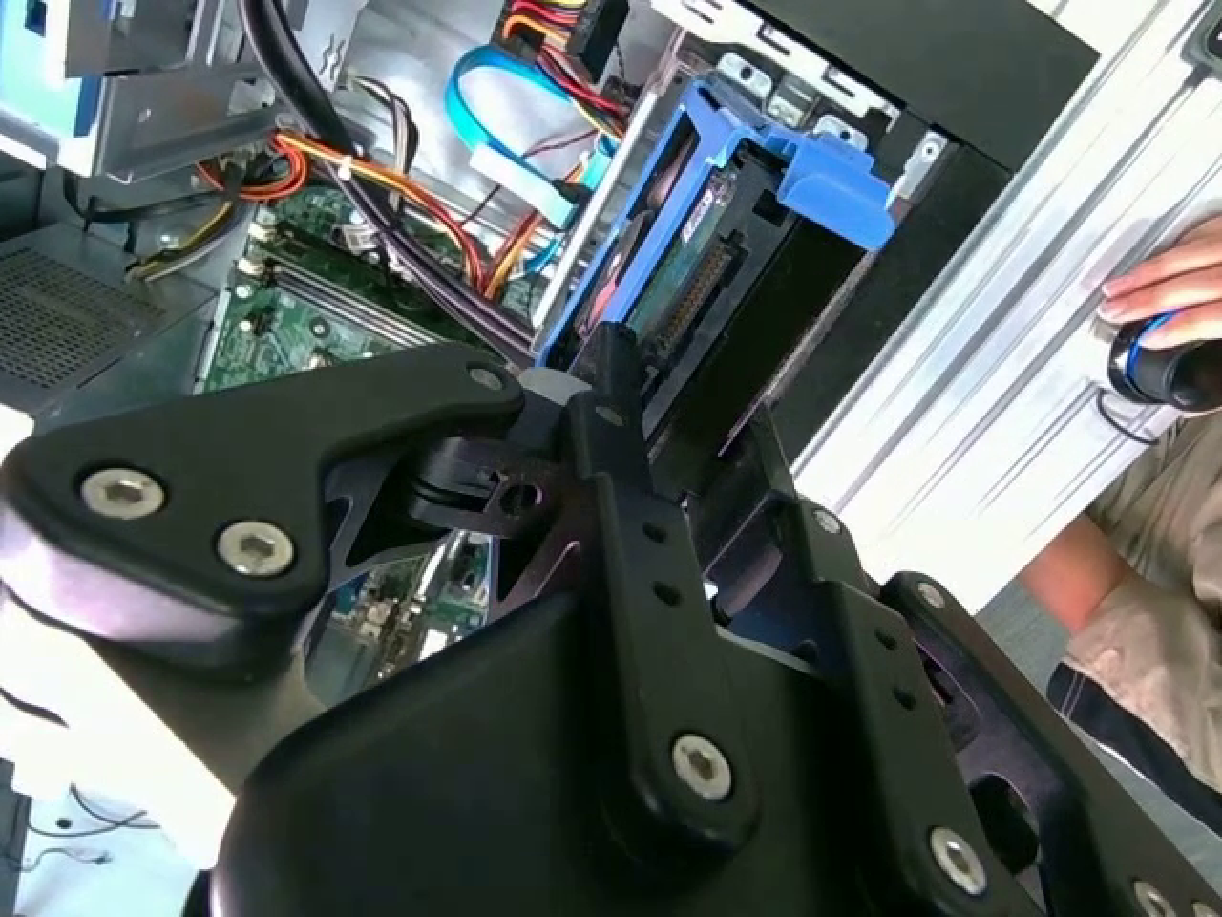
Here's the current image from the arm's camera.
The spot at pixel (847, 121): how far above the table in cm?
16.0 centimeters.
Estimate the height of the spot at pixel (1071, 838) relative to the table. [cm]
35.3 centimeters.
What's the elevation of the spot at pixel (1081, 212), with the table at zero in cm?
0.0 centimeters.
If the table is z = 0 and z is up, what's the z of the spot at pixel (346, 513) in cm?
32.9 centimeters.
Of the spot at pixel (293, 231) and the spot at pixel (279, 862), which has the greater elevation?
The spot at pixel (279, 862).
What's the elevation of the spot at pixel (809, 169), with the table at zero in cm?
27.8 centimeters.
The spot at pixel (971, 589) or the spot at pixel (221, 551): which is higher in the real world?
The spot at pixel (221, 551).
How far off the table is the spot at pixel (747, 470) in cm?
28.7 centimeters.
